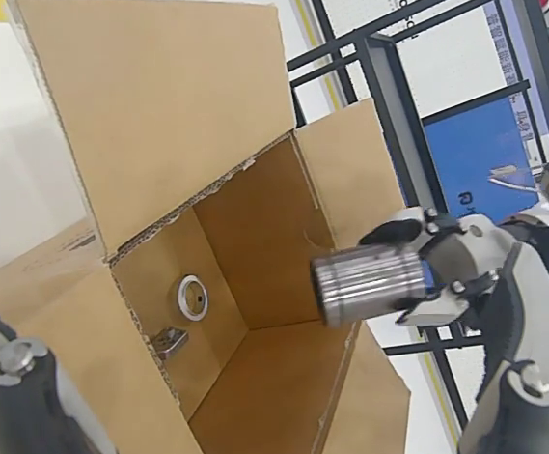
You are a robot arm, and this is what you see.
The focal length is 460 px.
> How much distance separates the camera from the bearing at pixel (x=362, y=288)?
The depth is 0.319 m.
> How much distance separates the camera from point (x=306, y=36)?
The depth is 2.995 m.
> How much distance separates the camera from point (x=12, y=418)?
The depth is 0.077 m.
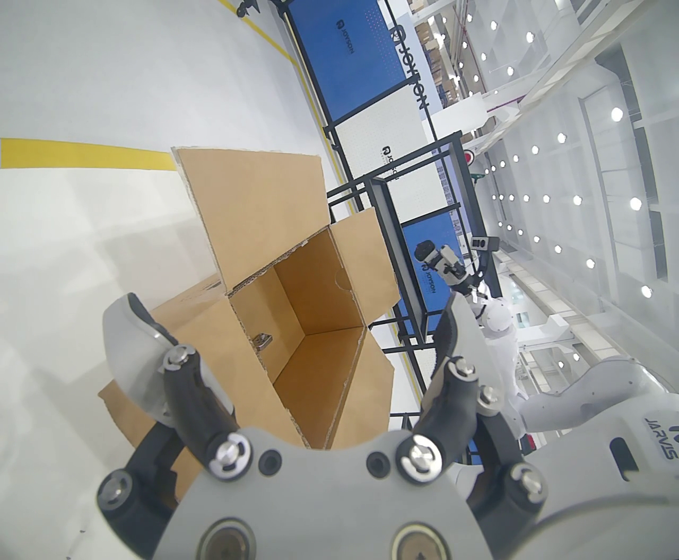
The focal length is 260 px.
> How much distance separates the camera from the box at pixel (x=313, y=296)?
The depth is 0.543 m.
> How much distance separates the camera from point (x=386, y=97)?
The depth is 2.687 m.
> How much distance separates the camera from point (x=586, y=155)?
The depth is 3.572 m.
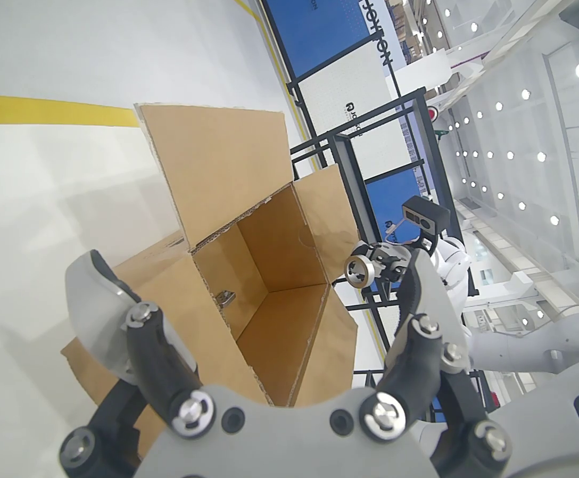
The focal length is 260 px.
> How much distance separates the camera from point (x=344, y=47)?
The depth is 2.718 m.
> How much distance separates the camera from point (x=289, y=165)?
The depth is 0.438 m.
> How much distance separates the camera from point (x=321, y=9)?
The depth is 2.698 m.
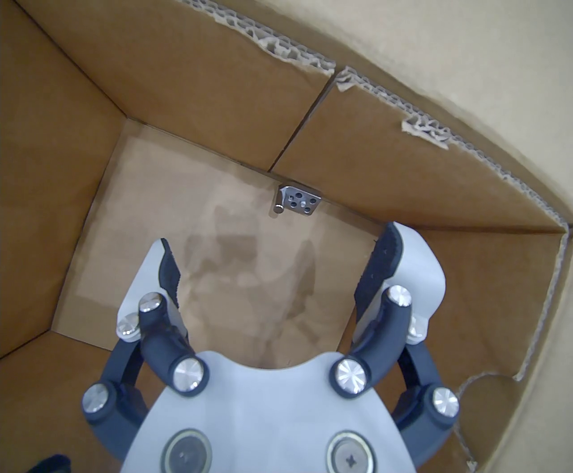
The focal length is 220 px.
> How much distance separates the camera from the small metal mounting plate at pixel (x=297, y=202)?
The depth is 0.211 m.
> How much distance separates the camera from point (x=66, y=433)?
The depth is 0.115 m.
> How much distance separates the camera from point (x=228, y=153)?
The depth is 0.196 m.
